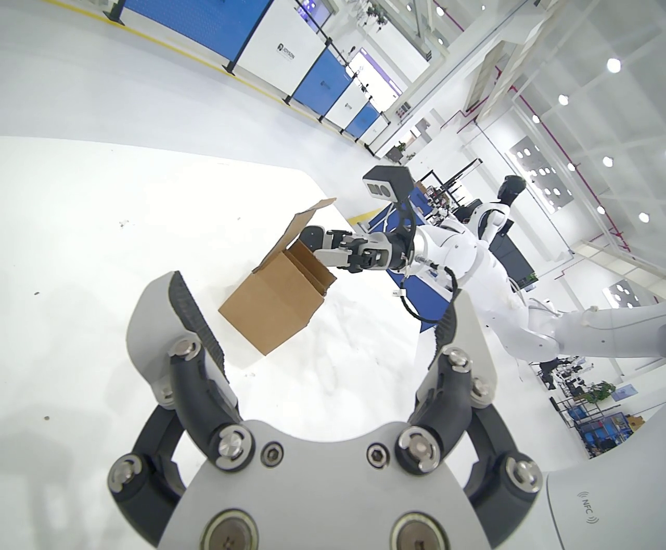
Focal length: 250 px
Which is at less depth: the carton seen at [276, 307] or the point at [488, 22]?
The carton seen at [276, 307].
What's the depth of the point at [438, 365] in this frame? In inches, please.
Approximately 3 inches.
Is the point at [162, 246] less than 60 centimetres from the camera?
Yes.
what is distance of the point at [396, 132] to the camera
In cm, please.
Approximately 560 centimetres.
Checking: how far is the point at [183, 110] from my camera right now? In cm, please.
Approximately 181 centimetres.
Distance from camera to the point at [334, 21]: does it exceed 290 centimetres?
Yes.
